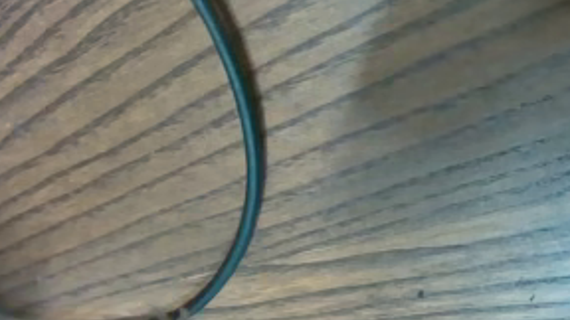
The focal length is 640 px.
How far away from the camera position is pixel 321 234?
0.577 feet

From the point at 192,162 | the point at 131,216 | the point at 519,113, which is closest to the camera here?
the point at 519,113

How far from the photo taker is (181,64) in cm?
16.9

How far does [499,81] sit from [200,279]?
0.372 feet

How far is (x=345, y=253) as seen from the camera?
0.577 ft

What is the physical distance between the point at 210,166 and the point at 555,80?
95mm

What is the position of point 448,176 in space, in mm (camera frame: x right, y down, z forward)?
(39, 4, 151)

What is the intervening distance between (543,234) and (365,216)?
0.045 metres

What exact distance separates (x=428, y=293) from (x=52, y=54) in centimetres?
12.1

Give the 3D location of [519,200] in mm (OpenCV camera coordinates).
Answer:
(55, 10, 146)

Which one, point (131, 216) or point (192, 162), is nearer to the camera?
point (192, 162)

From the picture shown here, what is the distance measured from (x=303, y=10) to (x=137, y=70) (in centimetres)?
5.3

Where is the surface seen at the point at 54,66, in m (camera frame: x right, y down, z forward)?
(-0.063, -0.026, 0.188)

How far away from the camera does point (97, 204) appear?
20.8cm

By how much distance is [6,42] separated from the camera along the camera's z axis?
19.1 centimetres

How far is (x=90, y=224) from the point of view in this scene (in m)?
0.214

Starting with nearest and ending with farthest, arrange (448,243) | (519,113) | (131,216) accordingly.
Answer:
(519,113)
(448,243)
(131,216)

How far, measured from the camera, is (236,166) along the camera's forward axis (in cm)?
17.8

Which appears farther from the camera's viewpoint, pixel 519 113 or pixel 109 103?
pixel 109 103

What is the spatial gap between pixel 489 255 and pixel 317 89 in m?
0.059

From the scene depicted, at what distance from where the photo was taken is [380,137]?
0.505ft

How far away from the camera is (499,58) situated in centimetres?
13.2
